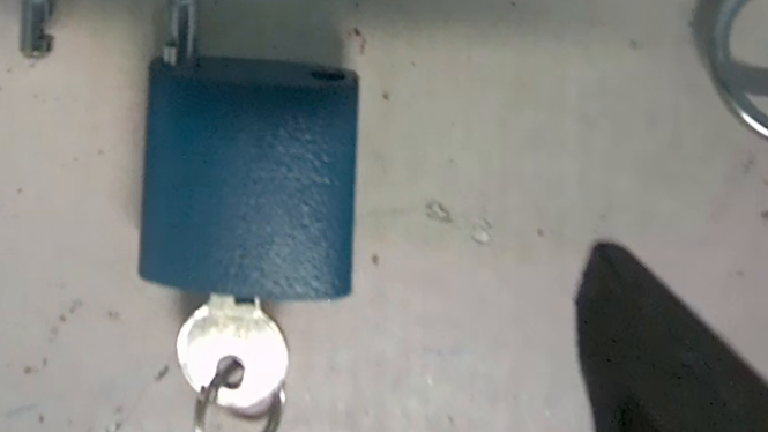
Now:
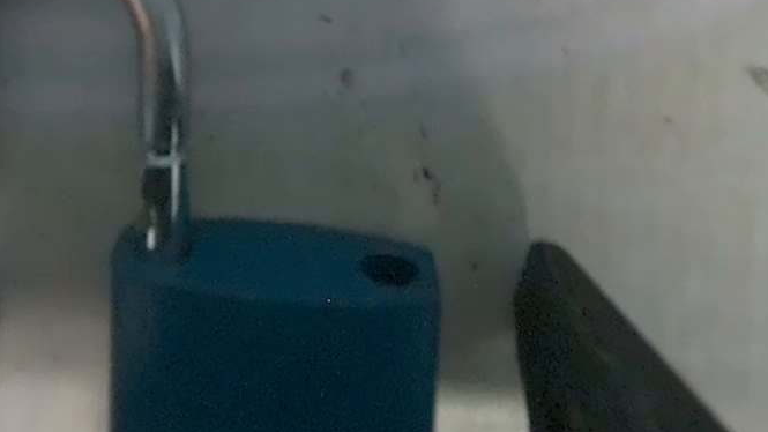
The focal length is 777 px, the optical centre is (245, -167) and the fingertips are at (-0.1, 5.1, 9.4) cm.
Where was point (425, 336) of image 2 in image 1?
[349, 113]
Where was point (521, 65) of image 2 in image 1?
out of view
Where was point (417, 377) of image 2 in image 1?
[343, 143]
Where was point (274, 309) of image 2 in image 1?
[255, 94]
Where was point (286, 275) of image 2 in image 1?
[263, 80]
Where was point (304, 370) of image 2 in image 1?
[272, 134]
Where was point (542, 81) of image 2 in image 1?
out of view
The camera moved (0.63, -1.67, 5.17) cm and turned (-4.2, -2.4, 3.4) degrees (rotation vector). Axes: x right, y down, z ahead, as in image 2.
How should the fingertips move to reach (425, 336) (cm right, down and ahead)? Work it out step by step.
Match in image 1: (349, 113)
Lens distortion: small
With the camera's turn undone = (349, 113) rotated by (4.2, 2.4, -3.4) degrees = (394, 44)
Shift in y = 44 - 336 = -292 px
Pixels from centre = 44 - (-167) = 211 px
Depth = (focal length * move down - pixels from centre * move ahead) / shift = (777 * (-1.67) - 211 * 5.17) / (-292) = (-1297.59 - 1090.87) / (-292) = -2388.46 / (-292) = 8.2 cm
Right of the camera ≈ 1.9 cm
Down from the camera ≈ 4.9 cm
From the fingertips = (right, down, depth) - fingertips = (1.9, 4.9, 8.2) - (-0.1, 5.1, 9.4) = (2.0, -0.2, -1.2) cm
If I closed now, would that point be between the fingertips? yes
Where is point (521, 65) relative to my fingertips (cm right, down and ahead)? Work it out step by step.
Match in image 1: out of view, so can't triangulate
Depth by eye ≈ 9.6 cm
Right of the camera ≈ 3.4 cm
Down from the camera ≈ 2.7 cm
From the fingertips = (right, down, depth) - fingertips = (3.4, 2.7, 9.6) - (-0.1, 5.1, 9.4) = (3.5, -2.4, 0.2) cm
If I closed now, would that point be between the fingertips? no
